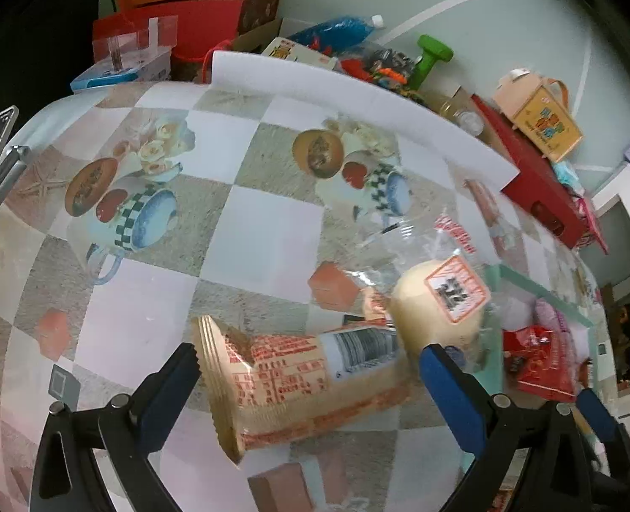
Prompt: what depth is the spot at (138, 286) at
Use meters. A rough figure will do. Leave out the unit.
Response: 0.11

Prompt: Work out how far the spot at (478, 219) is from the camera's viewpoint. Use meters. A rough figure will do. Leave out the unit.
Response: 0.22

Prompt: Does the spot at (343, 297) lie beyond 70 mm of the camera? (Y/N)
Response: Y

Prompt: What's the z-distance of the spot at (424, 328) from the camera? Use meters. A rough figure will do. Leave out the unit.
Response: 0.12

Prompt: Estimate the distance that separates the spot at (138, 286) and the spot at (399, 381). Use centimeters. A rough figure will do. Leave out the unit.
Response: 14

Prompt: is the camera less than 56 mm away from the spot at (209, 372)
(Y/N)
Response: N

